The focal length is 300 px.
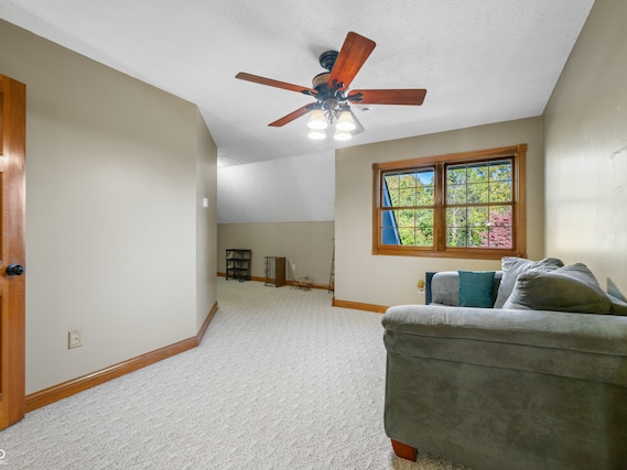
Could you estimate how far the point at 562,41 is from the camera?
6.41 ft

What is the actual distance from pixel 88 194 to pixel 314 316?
288cm

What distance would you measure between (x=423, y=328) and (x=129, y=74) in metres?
2.95

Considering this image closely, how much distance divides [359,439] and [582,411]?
106cm

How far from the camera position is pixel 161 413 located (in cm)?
194

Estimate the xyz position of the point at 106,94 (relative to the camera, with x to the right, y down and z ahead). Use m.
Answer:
(-1.62, -1.11, 2.41)

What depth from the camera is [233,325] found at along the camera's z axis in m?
3.75

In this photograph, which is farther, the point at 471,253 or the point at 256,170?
the point at 256,170

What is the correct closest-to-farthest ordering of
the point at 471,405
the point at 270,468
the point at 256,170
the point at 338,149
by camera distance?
the point at 471,405 → the point at 270,468 → the point at 338,149 → the point at 256,170

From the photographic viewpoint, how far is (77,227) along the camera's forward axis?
2.24 m

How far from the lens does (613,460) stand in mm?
1026

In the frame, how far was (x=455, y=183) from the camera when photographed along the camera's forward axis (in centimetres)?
382

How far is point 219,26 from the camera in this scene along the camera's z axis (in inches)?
75.9

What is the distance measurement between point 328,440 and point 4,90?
2723 millimetres

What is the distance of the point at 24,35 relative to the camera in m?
2.00

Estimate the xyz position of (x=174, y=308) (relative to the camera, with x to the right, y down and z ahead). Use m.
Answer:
(-1.32, 0.71, 2.91)

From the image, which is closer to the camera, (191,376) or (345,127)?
(345,127)

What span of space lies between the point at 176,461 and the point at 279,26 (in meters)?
2.54

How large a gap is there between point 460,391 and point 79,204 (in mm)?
2699

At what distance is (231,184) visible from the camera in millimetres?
6468

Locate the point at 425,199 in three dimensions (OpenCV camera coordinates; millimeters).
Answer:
(1573, -492, 4044)

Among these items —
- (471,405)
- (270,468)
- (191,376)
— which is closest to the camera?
(471,405)

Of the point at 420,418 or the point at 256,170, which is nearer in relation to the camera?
the point at 420,418
